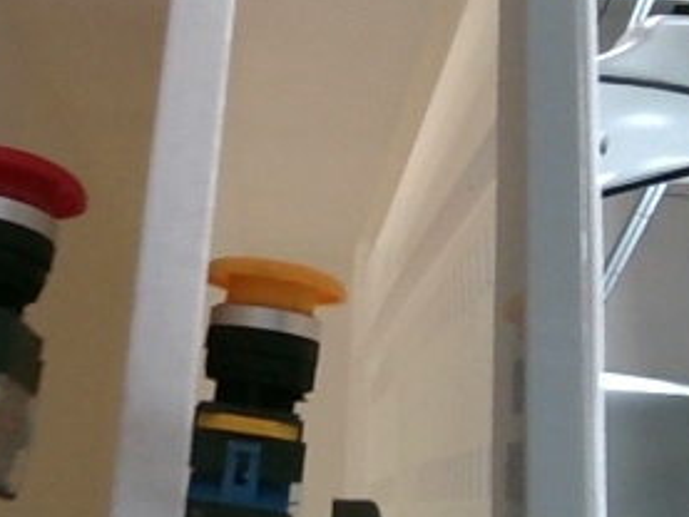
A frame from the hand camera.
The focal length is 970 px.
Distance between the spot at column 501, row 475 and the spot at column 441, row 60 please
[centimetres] Around 15.3 cm.
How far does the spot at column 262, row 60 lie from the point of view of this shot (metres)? Its depth is about 0.287 m.
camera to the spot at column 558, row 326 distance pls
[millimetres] 165 mm or so.
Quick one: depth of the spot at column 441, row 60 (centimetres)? Roughly 28.8 cm.
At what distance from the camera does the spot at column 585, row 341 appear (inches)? The spot at column 585, row 341 sits about 6.4 in away.
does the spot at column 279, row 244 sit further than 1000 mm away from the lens no
